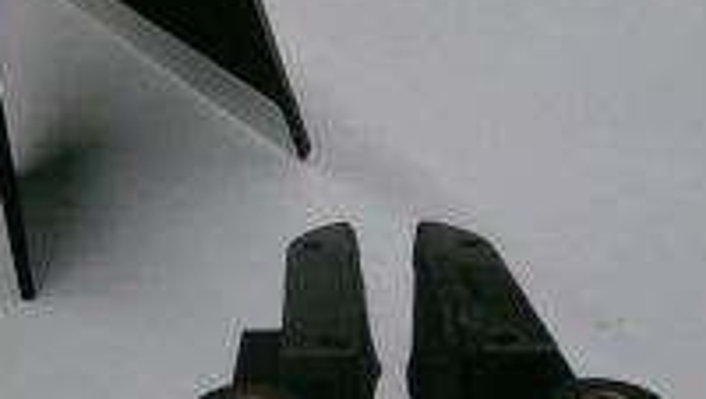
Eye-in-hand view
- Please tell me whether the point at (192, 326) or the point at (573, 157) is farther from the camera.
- The point at (573, 157).
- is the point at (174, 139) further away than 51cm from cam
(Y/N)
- N.
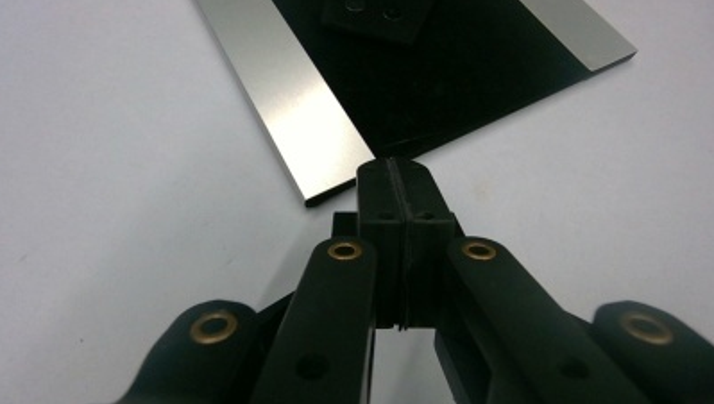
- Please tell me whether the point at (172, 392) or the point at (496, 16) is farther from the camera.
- The point at (496, 16).
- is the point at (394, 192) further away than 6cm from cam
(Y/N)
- Y.
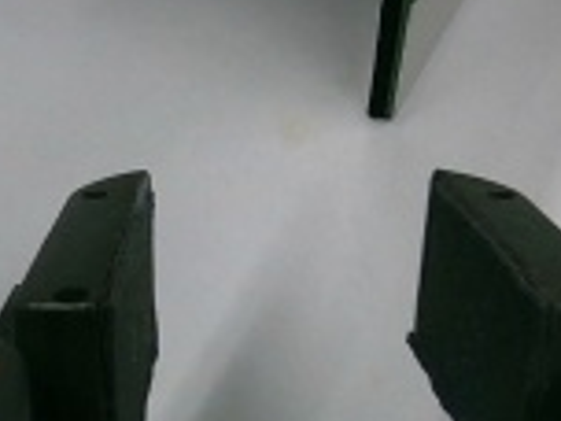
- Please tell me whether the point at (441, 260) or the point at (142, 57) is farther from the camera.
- The point at (142, 57).
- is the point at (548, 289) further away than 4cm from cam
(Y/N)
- Y.
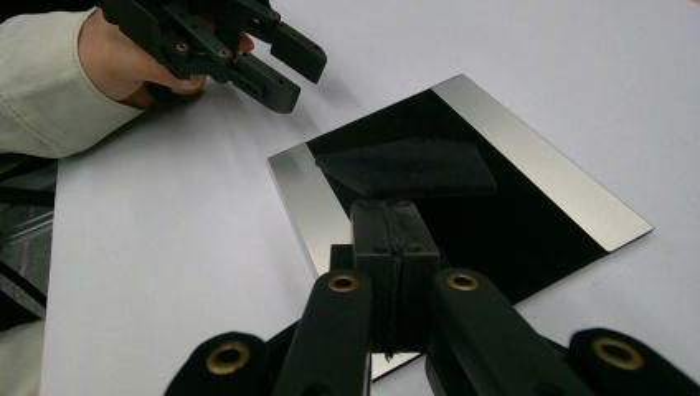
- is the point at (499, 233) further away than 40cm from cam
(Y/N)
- N.
